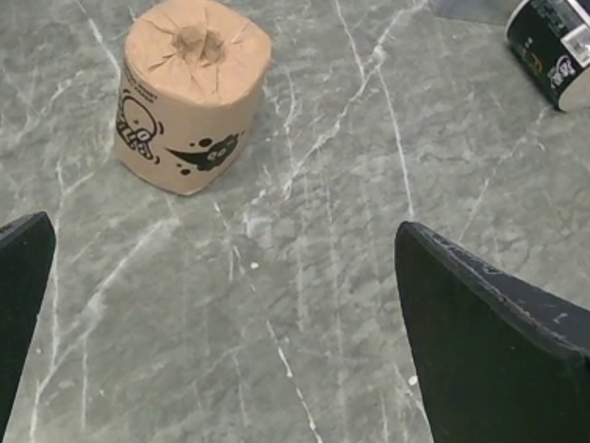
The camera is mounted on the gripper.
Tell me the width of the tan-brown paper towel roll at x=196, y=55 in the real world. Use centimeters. 9.8 cm
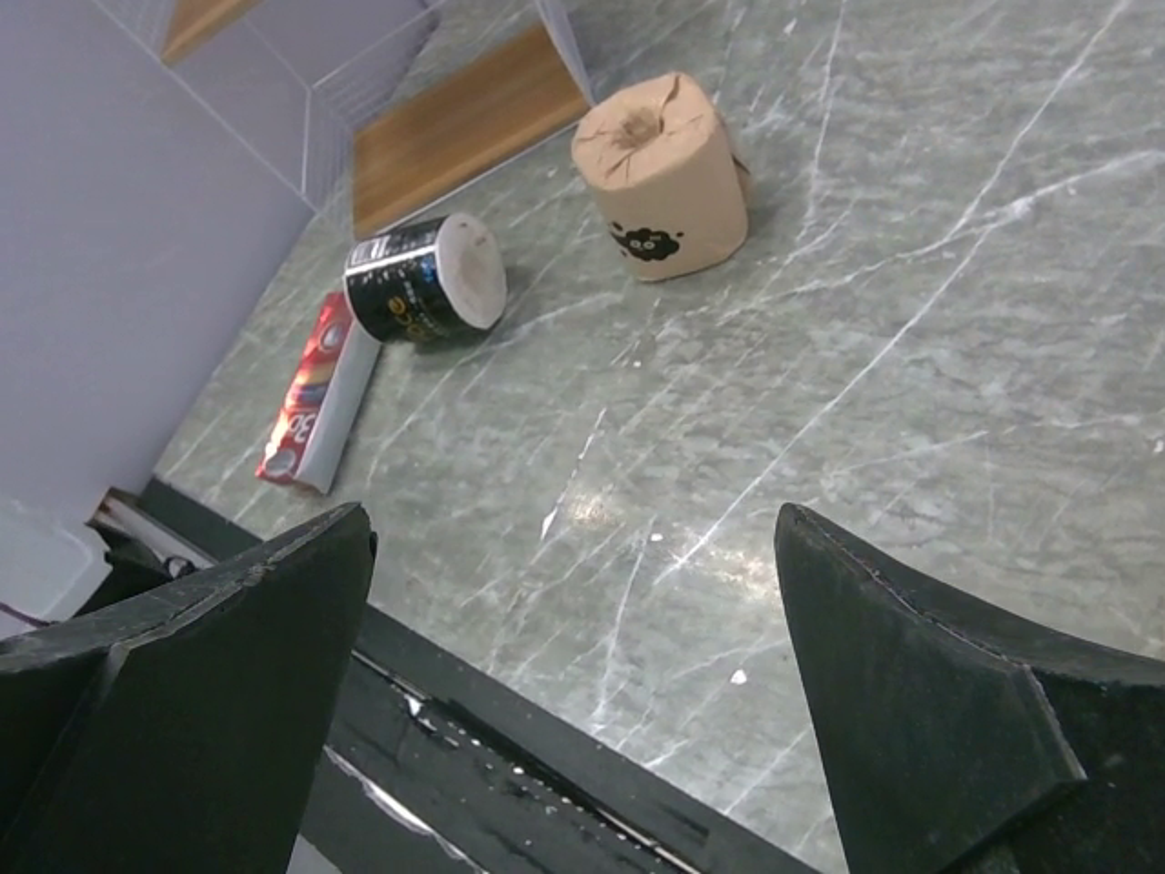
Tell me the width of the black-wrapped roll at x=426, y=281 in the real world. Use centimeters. 9.5 cm
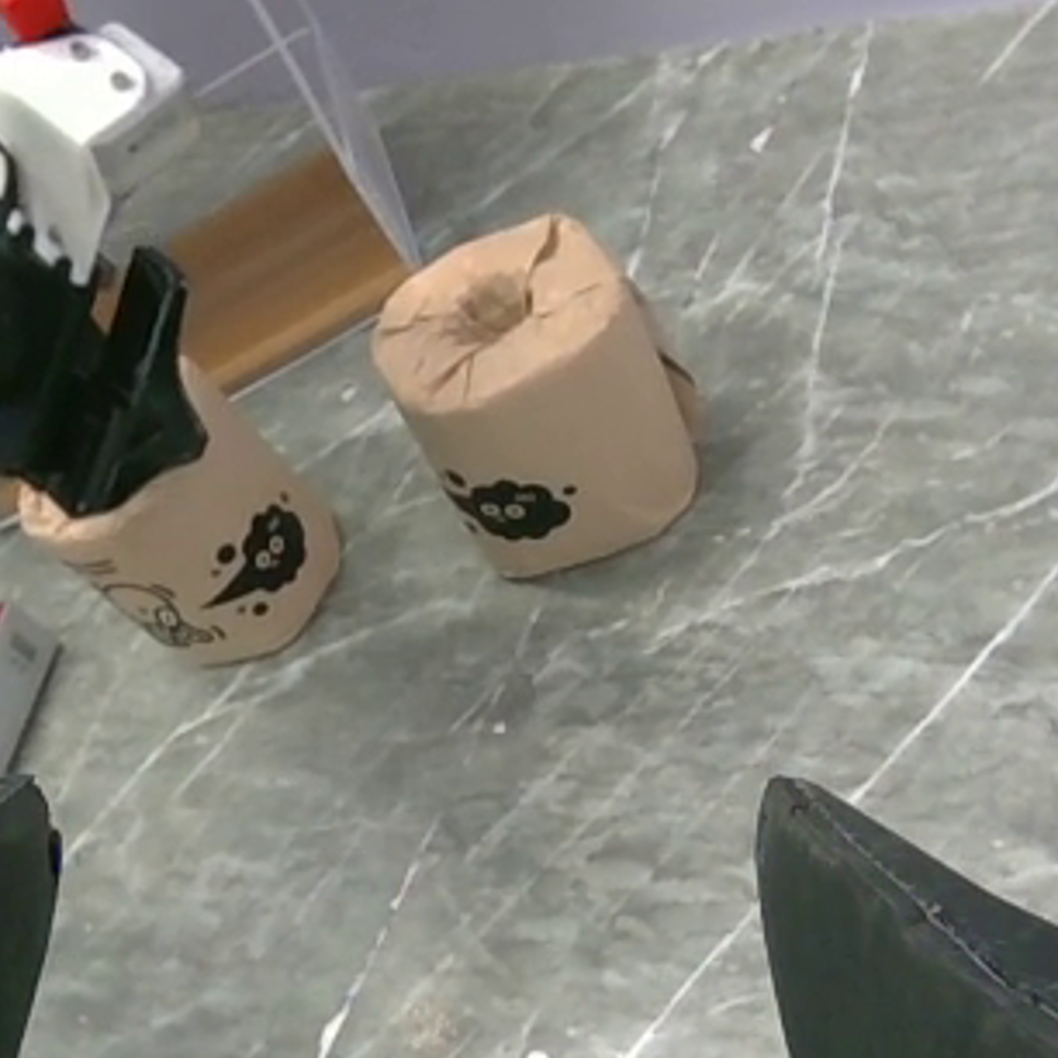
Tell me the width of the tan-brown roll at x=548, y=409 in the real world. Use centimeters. 10.1 cm
